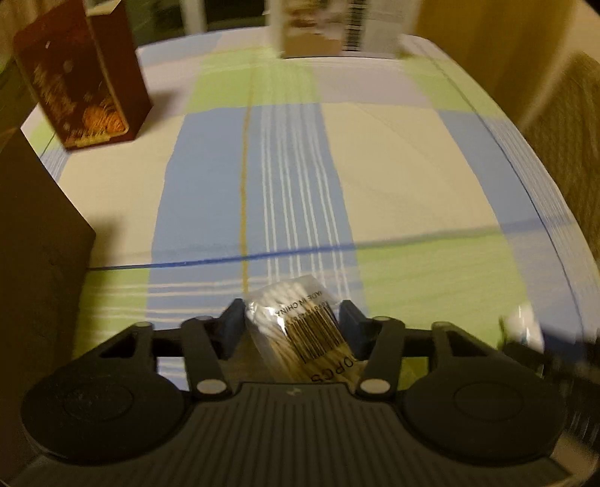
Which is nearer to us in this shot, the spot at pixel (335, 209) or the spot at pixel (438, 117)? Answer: spot at pixel (335, 209)
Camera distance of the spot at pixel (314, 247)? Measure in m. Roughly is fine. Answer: 0.19
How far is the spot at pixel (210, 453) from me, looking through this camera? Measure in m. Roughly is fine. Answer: 0.04
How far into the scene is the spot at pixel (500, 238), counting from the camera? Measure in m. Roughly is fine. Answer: 0.20
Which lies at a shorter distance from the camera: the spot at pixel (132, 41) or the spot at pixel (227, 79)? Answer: spot at pixel (132, 41)
